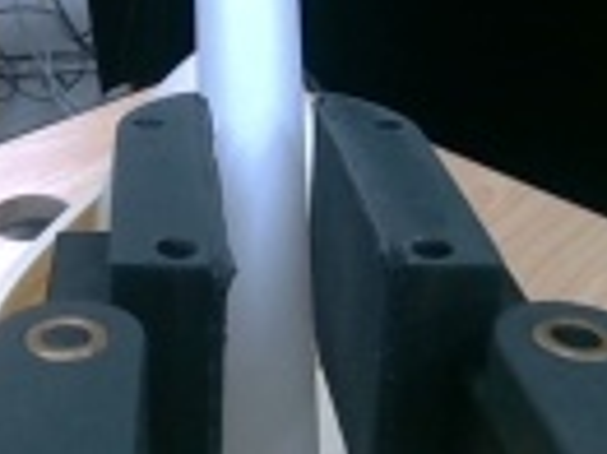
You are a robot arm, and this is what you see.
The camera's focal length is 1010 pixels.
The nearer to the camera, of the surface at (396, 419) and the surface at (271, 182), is the surface at (396, 419).
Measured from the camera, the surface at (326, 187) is 0.10 m away.
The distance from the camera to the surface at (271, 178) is 0.11 m.
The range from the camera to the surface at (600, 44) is 1.10 m.
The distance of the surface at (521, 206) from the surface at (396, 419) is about 0.56 m.
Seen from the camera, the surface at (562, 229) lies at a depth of 0.61 m.
